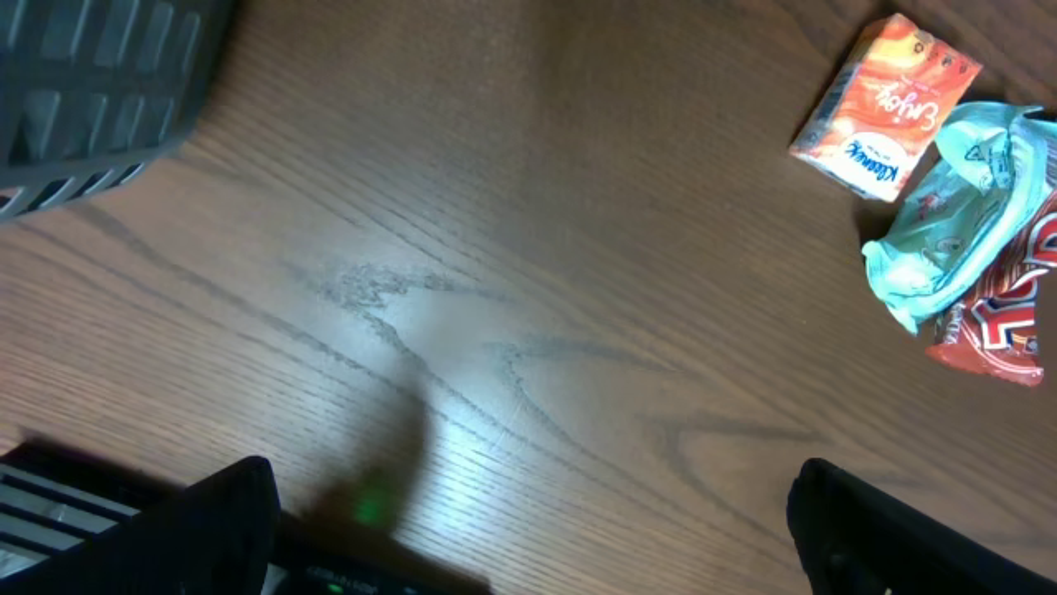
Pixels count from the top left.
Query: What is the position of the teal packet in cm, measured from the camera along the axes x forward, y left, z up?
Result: (26.1, -22.3, 5.3)
